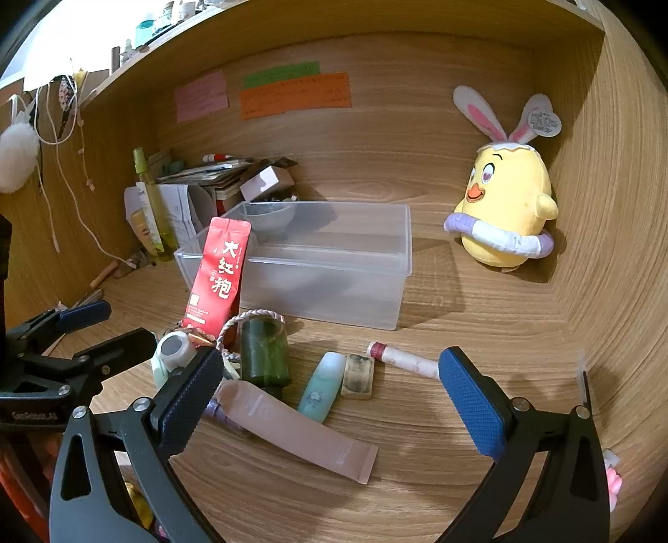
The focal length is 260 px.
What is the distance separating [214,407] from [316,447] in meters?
0.083

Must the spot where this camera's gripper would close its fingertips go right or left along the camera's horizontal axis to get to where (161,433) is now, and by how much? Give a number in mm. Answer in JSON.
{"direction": "left", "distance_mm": 50}

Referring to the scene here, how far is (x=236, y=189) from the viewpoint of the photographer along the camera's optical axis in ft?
1.372

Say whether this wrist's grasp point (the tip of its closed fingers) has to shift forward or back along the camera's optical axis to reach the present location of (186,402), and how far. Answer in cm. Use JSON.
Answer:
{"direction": "back", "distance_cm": 5.9}

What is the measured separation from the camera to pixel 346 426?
17.3cm

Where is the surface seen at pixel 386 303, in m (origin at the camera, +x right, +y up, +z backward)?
(0.052, -0.023, -0.230)

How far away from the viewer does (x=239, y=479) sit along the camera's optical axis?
0.136m

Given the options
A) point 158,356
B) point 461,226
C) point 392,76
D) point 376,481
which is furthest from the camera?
point 392,76

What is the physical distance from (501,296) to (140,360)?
35.9 centimetres

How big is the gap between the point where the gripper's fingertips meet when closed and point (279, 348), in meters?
0.083

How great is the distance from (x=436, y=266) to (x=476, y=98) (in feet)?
0.877

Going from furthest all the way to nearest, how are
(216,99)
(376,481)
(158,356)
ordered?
(216,99) > (158,356) > (376,481)

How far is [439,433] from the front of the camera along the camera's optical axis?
157mm

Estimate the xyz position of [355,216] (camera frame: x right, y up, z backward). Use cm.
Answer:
(3.7, 8.4, -35.0)

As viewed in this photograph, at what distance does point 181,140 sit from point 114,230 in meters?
0.251

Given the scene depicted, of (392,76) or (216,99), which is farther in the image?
(216,99)

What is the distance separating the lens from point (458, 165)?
1.190 ft

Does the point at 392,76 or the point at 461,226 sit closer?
the point at 461,226

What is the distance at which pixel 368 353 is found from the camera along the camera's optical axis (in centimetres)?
22.0

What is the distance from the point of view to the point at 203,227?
393 millimetres

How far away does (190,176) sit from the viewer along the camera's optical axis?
0.372m

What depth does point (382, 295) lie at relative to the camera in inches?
8.86

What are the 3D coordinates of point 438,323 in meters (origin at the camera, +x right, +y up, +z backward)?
(0.115, -0.047, -0.252)

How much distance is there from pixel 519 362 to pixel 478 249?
0.155 m

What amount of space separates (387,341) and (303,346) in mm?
82

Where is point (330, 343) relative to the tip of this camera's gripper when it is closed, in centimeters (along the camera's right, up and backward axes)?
(0.0, -2.7, -11.6)

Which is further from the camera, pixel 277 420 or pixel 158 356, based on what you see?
pixel 158 356
